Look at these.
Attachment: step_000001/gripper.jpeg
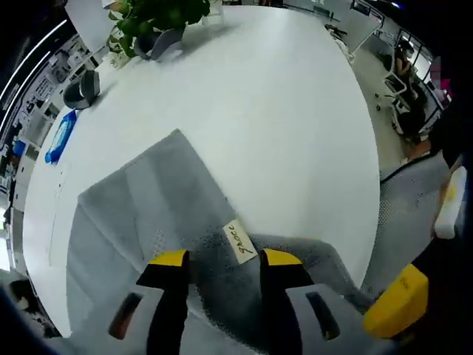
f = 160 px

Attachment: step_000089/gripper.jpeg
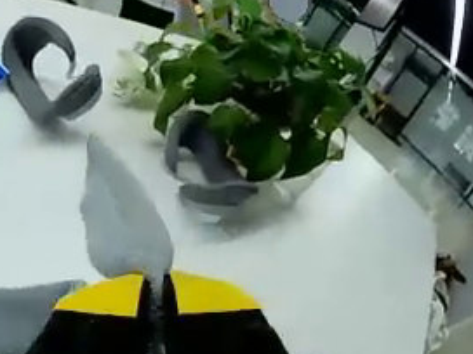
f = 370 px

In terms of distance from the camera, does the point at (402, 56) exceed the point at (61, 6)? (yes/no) yes
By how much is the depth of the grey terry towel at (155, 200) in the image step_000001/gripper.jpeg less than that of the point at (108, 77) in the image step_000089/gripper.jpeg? 506 millimeters
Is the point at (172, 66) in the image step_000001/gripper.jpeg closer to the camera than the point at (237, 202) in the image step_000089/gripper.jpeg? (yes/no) yes
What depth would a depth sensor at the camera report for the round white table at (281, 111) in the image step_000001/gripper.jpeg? around 193 millimeters
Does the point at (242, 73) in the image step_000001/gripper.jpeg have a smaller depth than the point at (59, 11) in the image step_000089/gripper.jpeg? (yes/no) yes
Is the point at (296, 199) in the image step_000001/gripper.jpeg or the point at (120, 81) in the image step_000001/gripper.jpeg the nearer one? the point at (296, 199) in the image step_000001/gripper.jpeg
